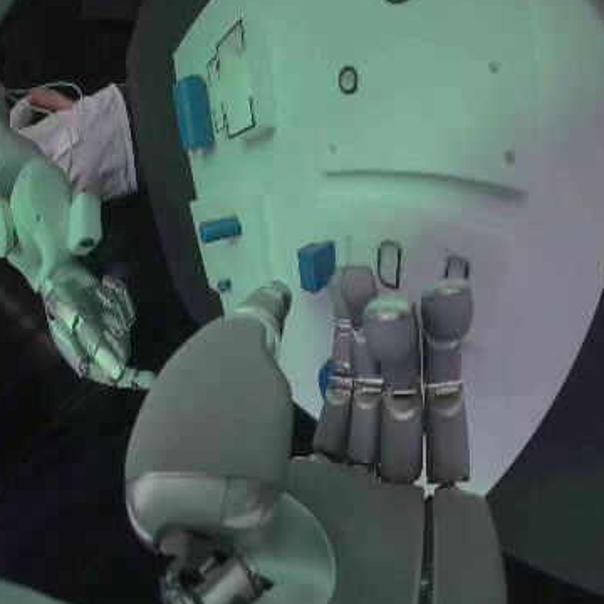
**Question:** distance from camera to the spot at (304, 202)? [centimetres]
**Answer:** The spot at (304, 202) sits about 16.0 cm away.

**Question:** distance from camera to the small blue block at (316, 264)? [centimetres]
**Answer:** The small blue block at (316, 264) sits about 13.6 cm away.

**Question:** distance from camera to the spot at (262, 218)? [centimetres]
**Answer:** The spot at (262, 218) sits about 19.5 cm away.

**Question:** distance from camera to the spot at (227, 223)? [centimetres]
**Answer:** The spot at (227, 223) sits about 19.9 cm away.

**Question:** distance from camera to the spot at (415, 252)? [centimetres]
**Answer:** The spot at (415, 252) sits about 11.1 cm away.

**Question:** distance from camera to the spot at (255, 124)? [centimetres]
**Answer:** The spot at (255, 124) sits about 14.2 cm away.

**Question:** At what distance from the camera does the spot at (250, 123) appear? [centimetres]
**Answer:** The depth is 14.2 cm.

